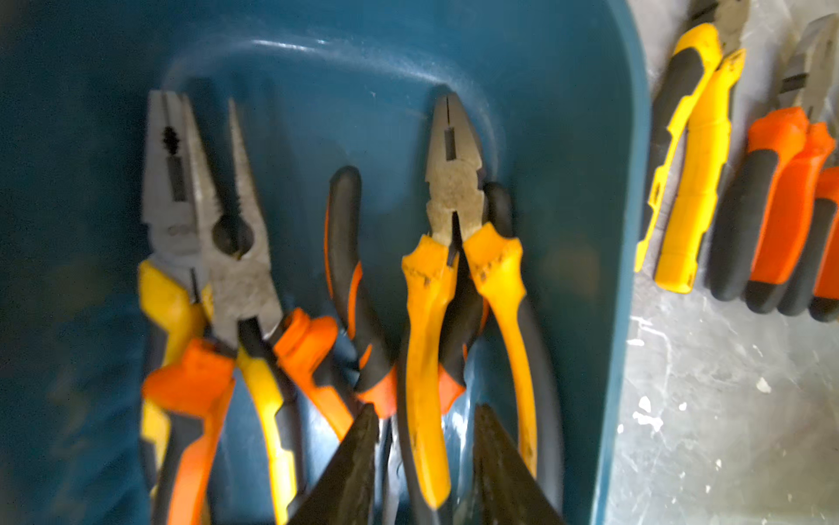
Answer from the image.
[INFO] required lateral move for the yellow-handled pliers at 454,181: Right
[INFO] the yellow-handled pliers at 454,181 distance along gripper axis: 51 millimetres
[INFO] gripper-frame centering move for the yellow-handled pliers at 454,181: Right 12 millimetres, then up 60 millimetres
